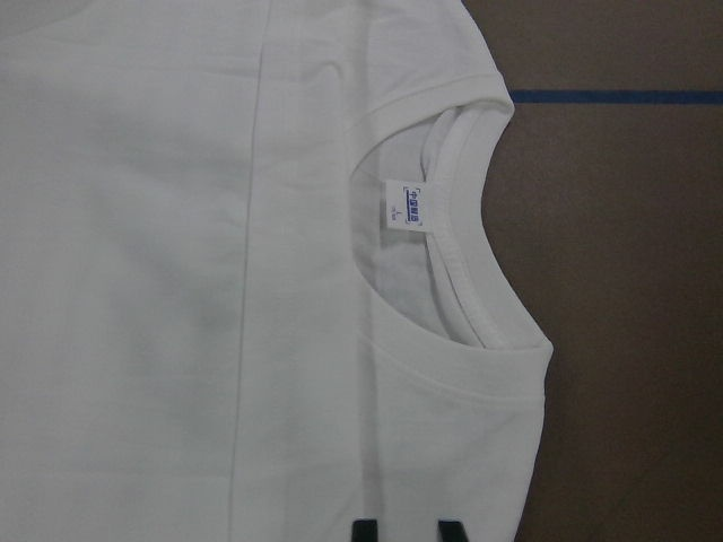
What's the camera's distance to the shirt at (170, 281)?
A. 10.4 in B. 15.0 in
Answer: A.
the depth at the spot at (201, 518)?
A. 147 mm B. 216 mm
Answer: B.
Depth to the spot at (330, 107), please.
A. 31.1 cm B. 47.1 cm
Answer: A.
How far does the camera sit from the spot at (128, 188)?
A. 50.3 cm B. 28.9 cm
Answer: B.
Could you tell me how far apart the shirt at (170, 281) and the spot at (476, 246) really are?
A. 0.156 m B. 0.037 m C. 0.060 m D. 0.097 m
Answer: A.
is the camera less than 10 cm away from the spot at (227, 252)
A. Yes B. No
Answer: B.
